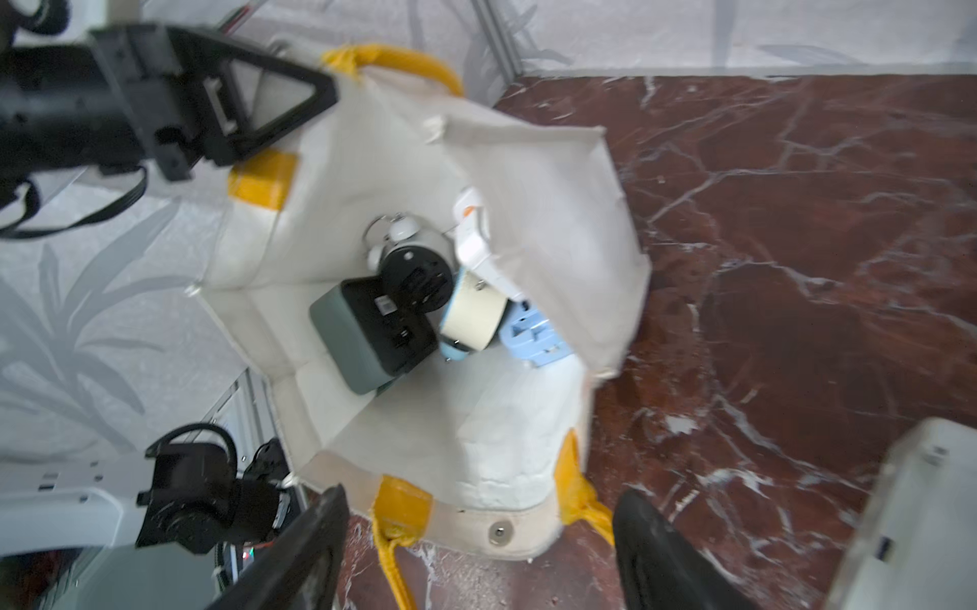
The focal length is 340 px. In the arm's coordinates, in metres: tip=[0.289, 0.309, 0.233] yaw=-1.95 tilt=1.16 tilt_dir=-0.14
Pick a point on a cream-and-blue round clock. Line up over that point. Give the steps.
Cream-and-blue round clock: pixel (469, 316)
Where the gripper would land: (624, 550)
Offset right in the picture ≈ -0.086 m
Offset up in the picture ≈ 0.170 m
Picture right, in the arm's axes = (cos(yaw), sin(yaw)) = (cos(-1.95), sin(-1.95)) = (-0.370, -0.929)
Picture up, in the arm's axes = (-sin(yaw), cos(yaw)) = (0.929, -0.370)
Move = offset right · picture right + offset up · picture up = -0.086 · (-0.370, -0.929) + 0.170 · (0.929, -0.370) = (0.190, 0.017) m
New position = tip + move = (0.289, 0.309) + (0.190, 0.017) = (0.479, 0.326) m
Length of the move = √(0.190² + 0.017²) = 0.191 m
Lined up before the move (within 0.02 m)? 0.191 ≥ 0.02, so no
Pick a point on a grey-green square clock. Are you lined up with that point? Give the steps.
Grey-green square clock: pixel (344, 338)
Where the gripper would land: (624, 550)
Offset right in the picture ≈ -0.171 m
Offset up in the picture ≈ 0.137 m
Picture right, in the arm's axes = (cos(yaw), sin(yaw)) = (cos(-1.95), sin(-1.95)) = (-0.370, -0.929)
Picture up, in the arm's axes = (-sin(yaw), cos(yaw)) = (0.929, -0.370)
Move = offset right · picture right + offset up · picture up = -0.171 · (-0.370, -0.929) + 0.137 · (0.929, -0.370) = (0.191, 0.108) m
New position = tip + move = (0.289, 0.309) + (0.191, 0.108) = (0.480, 0.417) m
Length of the move = √(0.191² + 0.108²) = 0.219 m
Lined up (within 0.02 m)? 0.219 ≥ 0.02, so no
